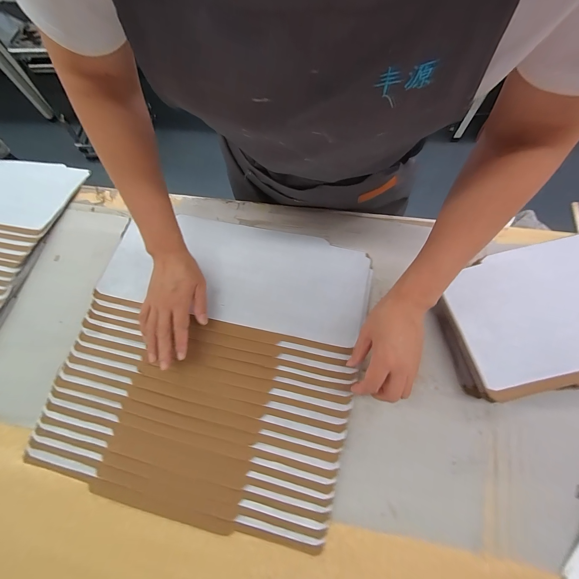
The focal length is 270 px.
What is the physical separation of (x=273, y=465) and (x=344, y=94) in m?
0.420

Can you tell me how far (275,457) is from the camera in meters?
0.368

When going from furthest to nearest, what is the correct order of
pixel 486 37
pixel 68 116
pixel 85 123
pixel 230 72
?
pixel 68 116, pixel 85 123, pixel 230 72, pixel 486 37

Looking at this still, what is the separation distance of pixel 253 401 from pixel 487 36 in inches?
16.39

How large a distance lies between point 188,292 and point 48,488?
32.3 cm

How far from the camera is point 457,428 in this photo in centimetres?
37.1

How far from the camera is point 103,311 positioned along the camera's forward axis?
1.442ft

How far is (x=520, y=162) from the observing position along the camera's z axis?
0.254m

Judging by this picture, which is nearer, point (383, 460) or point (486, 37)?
point (486, 37)

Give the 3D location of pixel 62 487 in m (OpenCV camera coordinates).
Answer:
(-0.307, 0.268, 0.368)

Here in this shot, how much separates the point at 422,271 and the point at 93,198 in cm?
59.6

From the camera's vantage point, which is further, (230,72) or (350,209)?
(350,209)

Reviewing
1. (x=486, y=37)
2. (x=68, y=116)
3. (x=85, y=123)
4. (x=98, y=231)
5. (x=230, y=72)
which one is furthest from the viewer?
(x=68, y=116)

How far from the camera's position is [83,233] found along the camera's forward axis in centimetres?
49.5

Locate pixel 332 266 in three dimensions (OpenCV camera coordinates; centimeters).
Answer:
(7.2, -3.8, 45.5)

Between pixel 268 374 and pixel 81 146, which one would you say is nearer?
pixel 268 374

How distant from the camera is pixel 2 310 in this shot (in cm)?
44.6

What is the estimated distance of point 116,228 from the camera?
1.612 feet

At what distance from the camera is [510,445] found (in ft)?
1.177

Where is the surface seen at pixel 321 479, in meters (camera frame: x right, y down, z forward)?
(0.041, 0.246, 0.353)

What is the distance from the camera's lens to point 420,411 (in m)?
0.386

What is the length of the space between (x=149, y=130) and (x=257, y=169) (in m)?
0.150

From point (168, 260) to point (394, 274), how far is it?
347mm
